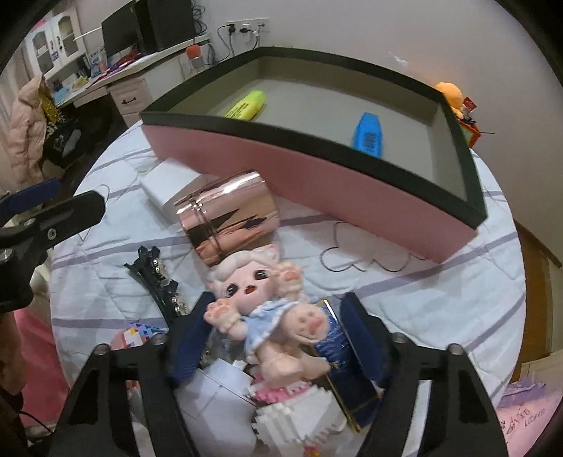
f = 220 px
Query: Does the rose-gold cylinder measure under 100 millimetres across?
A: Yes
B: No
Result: A
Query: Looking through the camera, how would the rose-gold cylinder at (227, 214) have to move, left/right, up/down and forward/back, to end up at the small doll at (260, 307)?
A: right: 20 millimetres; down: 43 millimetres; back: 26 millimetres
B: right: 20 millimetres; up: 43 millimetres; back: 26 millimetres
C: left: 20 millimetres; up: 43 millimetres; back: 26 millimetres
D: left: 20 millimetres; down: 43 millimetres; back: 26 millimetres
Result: A
